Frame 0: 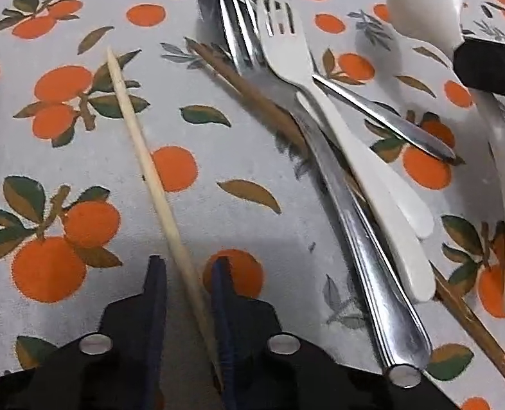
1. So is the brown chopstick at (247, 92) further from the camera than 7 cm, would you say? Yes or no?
Yes
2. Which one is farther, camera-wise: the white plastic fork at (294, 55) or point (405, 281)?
white plastic fork at (294, 55)
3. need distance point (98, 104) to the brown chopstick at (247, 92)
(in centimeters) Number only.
6.6
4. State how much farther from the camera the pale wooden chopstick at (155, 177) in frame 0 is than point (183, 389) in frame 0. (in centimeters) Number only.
3.1
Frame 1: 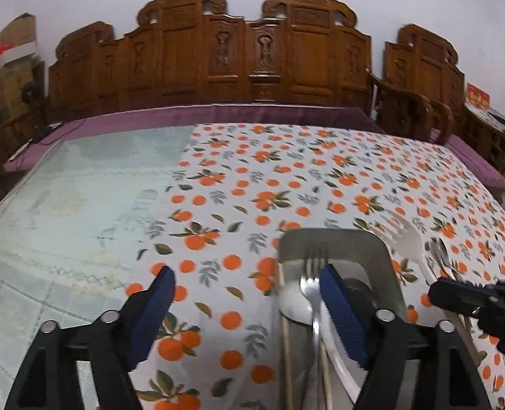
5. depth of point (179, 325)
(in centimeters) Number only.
20.9
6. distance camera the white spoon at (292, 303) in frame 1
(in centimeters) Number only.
20.5
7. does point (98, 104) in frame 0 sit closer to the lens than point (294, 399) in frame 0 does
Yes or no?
No
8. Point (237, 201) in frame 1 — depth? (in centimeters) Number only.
36.0
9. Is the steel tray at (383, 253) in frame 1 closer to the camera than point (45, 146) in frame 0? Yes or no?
No
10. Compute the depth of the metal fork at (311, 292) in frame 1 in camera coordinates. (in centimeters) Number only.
20.7
